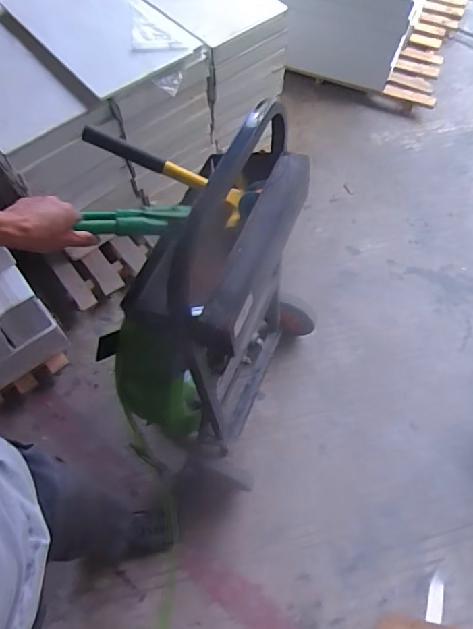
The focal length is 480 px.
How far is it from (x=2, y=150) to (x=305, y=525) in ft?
4.497

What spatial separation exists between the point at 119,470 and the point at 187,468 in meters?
0.265

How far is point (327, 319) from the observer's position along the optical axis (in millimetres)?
1710

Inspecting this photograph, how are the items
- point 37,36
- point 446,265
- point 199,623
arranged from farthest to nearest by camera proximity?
point 446,265
point 37,36
point 199,623

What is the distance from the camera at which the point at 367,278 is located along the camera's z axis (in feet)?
5.904

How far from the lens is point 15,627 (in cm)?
51.2

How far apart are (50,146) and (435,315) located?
1.379 metres

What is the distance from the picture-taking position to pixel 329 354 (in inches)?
64.91

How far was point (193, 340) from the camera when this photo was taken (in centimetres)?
82.1

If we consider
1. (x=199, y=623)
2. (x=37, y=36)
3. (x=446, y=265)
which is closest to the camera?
(x=199, y=623)

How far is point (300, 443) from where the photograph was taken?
4.932 ft

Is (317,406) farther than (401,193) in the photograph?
No

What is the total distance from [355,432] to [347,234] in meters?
0.817

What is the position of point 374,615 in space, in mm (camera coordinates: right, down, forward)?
(358, 785, 1234)

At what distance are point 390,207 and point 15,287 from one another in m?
1.448

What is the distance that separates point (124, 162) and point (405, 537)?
4.784ft

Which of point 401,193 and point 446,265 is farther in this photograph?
point 401,193

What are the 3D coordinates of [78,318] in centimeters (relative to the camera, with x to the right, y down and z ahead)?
(-59.2, 1.5, 178.9)

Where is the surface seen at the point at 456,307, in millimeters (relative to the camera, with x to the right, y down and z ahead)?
(797, -27, 1714)

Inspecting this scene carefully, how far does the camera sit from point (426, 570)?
132.4 cm

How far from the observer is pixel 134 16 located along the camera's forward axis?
5.111ft

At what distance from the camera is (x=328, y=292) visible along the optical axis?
69.84 inches

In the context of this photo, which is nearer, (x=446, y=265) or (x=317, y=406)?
(x=317, y=406)
